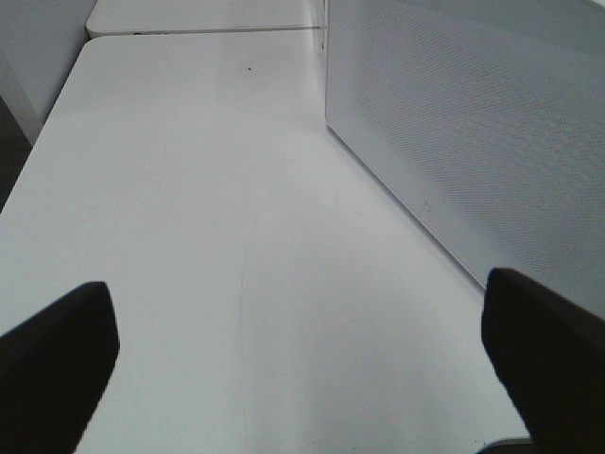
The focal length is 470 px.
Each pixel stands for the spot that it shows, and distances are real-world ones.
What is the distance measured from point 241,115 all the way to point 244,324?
27.9 centimetres

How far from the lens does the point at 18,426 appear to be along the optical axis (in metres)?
0.08

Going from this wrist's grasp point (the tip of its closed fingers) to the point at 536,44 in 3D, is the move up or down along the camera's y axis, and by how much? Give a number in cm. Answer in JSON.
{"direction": "up", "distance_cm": 12.3}

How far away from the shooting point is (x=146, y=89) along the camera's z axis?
0.61 meters

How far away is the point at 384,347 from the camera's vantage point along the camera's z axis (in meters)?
0.37

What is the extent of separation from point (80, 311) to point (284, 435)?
270 millimetres

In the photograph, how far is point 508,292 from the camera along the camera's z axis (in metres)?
0.11

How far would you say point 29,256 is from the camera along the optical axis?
1.439 feet

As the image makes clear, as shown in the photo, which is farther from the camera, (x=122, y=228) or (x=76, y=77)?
(x=76, y=77)

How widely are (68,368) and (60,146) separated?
0.51 metres

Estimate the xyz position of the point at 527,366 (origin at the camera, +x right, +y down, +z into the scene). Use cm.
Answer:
(5.0, 3.5, 10.3)

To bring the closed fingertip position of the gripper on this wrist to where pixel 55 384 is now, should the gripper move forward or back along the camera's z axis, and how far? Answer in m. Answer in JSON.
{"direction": "back", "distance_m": 0.027}

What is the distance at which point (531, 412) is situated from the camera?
0.10 m

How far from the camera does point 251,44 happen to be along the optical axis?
676 millimetres

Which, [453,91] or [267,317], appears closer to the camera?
[453,91]

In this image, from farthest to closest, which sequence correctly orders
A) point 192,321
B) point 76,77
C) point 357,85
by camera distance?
point 76,77 → point 357,85 → point 192,321

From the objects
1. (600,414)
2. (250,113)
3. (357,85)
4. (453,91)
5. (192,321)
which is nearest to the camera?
(600,414)

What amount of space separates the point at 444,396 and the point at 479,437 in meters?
0.03

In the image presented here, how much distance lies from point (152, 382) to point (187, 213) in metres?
0.17

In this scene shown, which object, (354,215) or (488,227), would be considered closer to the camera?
(488,227)

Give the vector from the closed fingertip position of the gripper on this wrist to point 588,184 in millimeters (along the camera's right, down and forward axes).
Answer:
(165, -44, 149)

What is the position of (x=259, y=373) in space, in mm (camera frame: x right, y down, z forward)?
(-32, 129, 362)

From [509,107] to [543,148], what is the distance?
0.03 metres

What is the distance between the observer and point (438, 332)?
1.250ft

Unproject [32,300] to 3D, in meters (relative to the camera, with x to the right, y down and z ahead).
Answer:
(-0.232, 0.081, 0.408)

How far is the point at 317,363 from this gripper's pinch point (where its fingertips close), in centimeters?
26.2

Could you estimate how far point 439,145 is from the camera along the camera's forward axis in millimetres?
376
